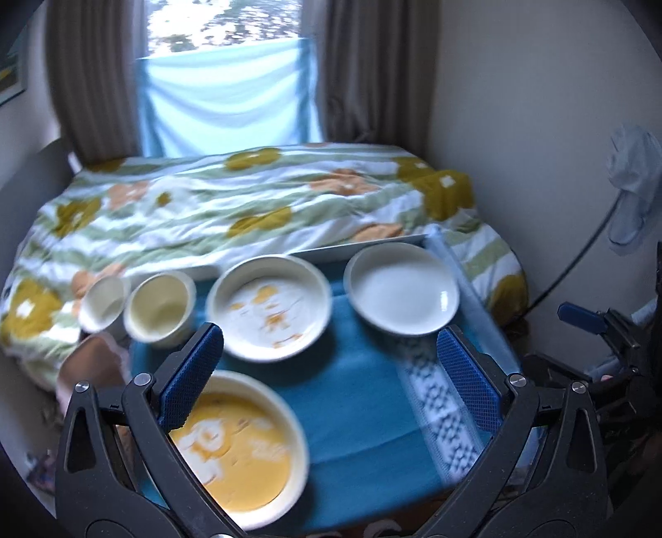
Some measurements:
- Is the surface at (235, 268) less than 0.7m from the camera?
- yes
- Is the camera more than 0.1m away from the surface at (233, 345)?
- yes
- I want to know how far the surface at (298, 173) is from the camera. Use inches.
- about 38.8in
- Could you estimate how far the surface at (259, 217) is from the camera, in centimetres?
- about 80.9cm
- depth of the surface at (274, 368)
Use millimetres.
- about 306mm
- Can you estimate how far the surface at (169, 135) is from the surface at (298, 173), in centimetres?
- about 93.5cm
